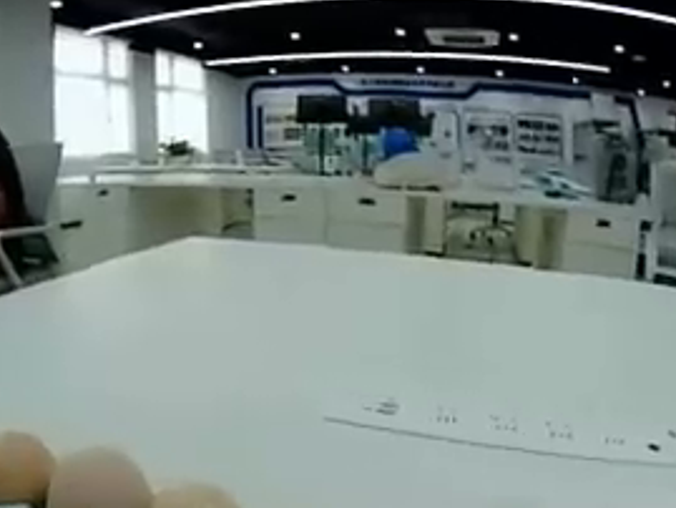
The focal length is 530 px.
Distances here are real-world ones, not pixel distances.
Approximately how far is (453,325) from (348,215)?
6.802 feet

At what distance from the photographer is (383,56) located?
20.353ft

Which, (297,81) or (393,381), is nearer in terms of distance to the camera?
(393,381)

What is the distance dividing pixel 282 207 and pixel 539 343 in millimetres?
2249

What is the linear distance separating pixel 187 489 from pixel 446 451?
7.61 inches

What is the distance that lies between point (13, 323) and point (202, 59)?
20.328 ft

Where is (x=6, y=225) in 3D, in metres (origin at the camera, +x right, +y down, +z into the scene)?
(-1.161, -0.119, 1.615)

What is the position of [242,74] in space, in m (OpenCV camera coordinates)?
(-1.087, -2.236, 6.259)

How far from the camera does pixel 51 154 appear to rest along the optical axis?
191.1 cm

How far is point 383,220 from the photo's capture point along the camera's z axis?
2584 mm

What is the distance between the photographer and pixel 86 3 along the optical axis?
4.859m

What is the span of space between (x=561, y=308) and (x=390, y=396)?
376 mm

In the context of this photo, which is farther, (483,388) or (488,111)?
(488,111)

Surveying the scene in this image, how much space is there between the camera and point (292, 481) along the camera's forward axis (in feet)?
0.885

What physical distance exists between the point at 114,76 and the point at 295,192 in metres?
4.288

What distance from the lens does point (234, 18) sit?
5.658 meters

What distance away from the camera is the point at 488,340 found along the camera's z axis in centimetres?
52.0

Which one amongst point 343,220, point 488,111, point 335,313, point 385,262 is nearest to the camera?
point 335,313

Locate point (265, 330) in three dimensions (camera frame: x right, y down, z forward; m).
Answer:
(-0.070, 0.075, 0.511)

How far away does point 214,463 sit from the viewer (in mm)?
278

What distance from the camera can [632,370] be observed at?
448mm

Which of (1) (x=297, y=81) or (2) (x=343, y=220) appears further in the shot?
(1) (x=297, y=81)

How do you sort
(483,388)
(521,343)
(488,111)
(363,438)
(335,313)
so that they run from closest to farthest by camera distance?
(363,438) < (483,388) < (521,343) < (335,313) < (488,111)
